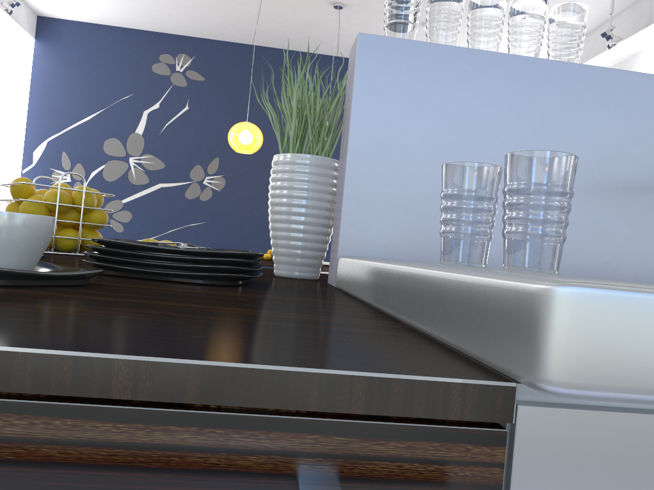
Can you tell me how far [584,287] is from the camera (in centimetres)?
26

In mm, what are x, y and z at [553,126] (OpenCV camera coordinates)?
(412, -215, 1030)

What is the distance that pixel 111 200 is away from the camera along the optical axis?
709 cm

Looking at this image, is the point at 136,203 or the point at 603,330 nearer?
the point at 603,330

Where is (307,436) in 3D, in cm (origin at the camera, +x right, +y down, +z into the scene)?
(-1, 9, 27)

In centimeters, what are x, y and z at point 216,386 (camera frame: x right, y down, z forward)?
(-5, 7, 26)

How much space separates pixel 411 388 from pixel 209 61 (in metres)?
7.53

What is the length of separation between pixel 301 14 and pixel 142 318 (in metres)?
6.40

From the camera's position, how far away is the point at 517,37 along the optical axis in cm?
106

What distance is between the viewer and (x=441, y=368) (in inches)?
12.0

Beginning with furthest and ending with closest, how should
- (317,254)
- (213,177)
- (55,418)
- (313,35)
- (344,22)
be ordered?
(213,177) → (313,35) → (344,22) → (317,254) → (55,418)

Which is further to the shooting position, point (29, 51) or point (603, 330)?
point (29, 51)

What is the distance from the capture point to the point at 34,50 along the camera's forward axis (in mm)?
6990

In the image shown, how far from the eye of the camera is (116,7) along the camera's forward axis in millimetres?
6526

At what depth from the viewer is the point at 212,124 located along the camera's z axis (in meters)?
7.24

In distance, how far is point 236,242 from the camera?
7.27 meters

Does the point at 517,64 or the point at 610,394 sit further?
the point at 517,64

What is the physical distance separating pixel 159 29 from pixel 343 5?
2.56 meters

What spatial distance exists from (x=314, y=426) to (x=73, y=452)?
0.36 ft

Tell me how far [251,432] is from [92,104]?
25.0ft

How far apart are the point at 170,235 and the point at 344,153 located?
647cm

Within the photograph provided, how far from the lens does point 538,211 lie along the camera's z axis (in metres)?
0.55

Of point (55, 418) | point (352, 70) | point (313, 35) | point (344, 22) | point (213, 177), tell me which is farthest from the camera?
point (213, 177)
